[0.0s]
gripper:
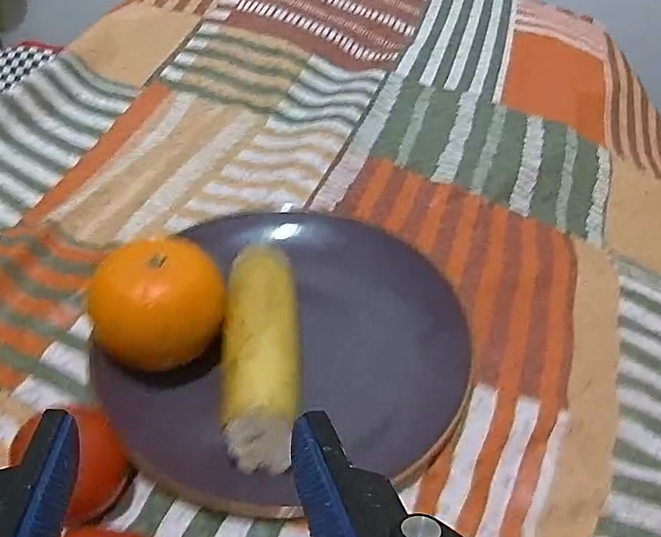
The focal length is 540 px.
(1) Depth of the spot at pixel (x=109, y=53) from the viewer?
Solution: 460mm
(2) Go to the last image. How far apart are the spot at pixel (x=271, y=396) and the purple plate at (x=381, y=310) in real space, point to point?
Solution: 96mm
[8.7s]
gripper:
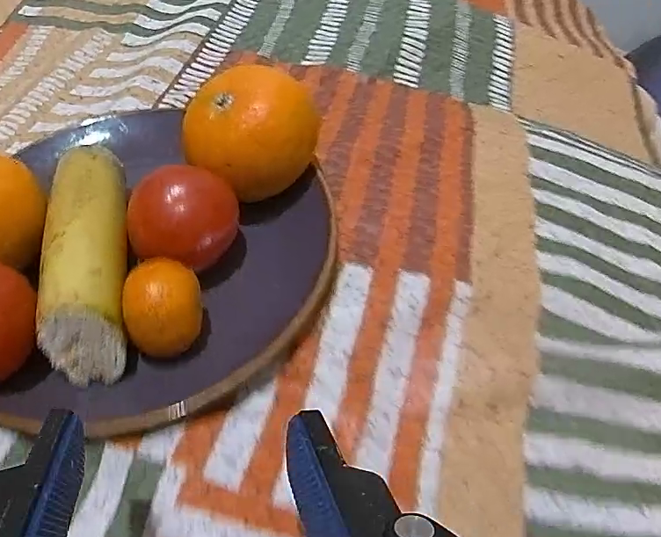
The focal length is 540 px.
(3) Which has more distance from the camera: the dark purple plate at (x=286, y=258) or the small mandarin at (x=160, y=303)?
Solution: The dark purple plate
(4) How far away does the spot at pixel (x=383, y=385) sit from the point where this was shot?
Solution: 201mm
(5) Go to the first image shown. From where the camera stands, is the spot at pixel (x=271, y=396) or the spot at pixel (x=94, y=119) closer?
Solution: The spot at pixel (x=271, y=396)
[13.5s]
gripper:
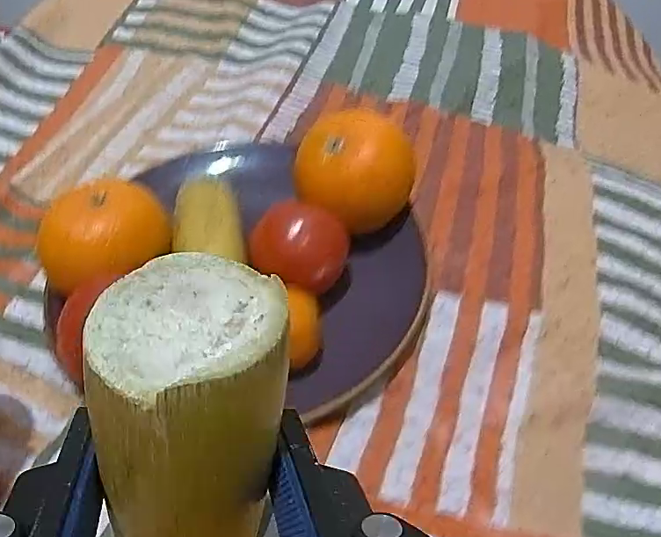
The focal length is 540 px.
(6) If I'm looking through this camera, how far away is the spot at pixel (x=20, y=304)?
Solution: 254mm
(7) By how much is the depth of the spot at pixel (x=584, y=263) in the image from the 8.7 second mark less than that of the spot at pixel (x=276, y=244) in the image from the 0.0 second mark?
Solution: 72mm
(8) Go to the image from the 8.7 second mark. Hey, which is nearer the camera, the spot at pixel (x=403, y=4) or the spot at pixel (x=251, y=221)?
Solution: The spot at pixel (x=251, y=221)
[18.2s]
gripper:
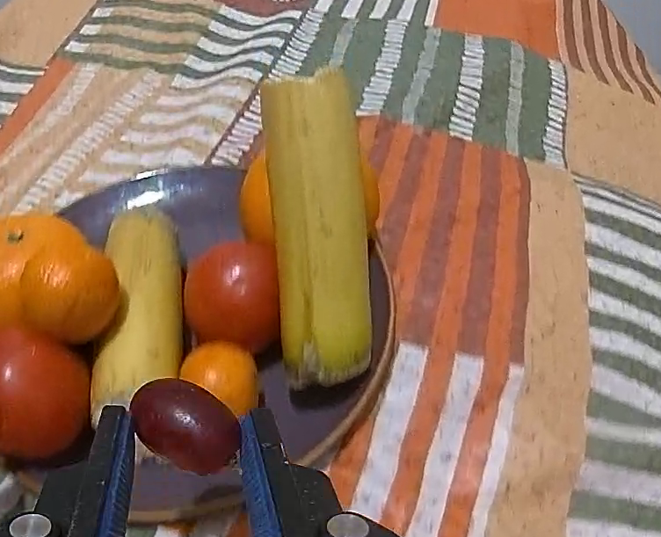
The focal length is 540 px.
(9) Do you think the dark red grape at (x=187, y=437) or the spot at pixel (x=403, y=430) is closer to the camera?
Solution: The dark red grape at (x=187, y=437)
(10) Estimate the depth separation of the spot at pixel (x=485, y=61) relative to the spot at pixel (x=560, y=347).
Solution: 154mm
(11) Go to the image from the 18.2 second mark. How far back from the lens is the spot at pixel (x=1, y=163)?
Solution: 325mm
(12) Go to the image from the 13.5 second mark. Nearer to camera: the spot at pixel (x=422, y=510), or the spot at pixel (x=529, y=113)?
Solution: The spot at pixel (x=422, y=510)
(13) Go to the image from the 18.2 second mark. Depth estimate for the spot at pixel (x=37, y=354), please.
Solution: 165mm
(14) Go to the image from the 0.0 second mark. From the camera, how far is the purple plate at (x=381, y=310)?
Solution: 292mm
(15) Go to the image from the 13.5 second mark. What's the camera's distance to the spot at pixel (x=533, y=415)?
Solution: 226mm
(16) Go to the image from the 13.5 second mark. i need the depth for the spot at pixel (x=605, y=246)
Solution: 292mm
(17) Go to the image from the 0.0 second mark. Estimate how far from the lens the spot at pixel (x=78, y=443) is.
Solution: 99mm
